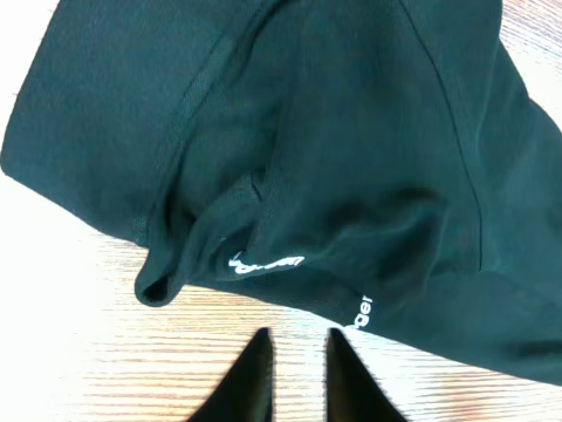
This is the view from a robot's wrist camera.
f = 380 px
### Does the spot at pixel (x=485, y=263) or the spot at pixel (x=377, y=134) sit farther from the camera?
the spot at pixel (x=485, y=263)

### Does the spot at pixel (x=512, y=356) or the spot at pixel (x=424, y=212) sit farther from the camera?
the spot at pixel (x=512, y=356)

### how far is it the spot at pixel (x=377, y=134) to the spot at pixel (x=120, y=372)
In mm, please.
202 millimeters

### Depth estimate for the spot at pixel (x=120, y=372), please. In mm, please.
226 millimeters

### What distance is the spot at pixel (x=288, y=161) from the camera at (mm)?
202 millimeters

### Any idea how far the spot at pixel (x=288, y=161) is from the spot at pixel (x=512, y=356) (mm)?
308 millimeters

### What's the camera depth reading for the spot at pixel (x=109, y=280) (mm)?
202 millimeters

